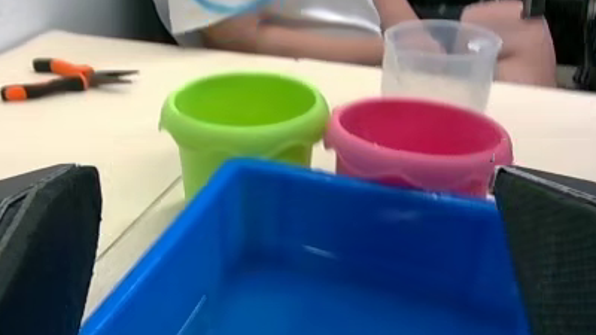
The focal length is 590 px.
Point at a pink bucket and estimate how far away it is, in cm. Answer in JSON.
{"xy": [459, 134], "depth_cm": 37.9}
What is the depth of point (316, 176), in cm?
33.8
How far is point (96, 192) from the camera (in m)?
0.098
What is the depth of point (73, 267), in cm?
8.2
